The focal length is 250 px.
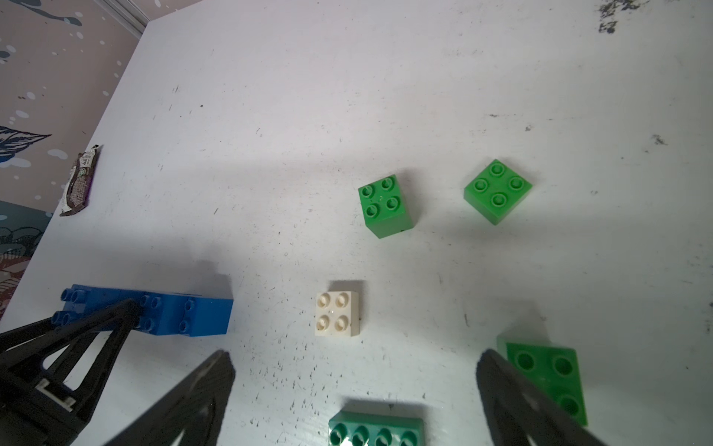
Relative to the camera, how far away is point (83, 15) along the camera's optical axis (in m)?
0.541

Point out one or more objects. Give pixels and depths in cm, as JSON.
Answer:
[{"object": "bright green brick", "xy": [548, 379], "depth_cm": 12.7}]

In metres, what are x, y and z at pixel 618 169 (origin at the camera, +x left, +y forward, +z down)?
(-0.186, 0.176, -0.033)

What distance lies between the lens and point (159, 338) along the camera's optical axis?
28.6 centimetres

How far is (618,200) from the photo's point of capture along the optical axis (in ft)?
0.560

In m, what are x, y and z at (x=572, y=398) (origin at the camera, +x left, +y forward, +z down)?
(-0.105, 0.121, 0.080)

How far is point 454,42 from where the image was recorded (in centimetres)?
25.9

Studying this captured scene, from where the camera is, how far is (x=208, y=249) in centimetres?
29.8

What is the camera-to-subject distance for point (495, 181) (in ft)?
0.607

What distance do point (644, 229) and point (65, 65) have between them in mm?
926

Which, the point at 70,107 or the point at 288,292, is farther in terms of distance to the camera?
the point at 70,107

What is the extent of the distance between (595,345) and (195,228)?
1.286ft

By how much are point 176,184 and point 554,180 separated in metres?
0.443

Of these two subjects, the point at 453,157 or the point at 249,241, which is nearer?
the point at 453,157

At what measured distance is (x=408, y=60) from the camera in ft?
0.898

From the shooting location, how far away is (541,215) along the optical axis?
185mm

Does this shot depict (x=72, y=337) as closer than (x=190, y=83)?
Yes

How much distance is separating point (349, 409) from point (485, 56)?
0.314 meters
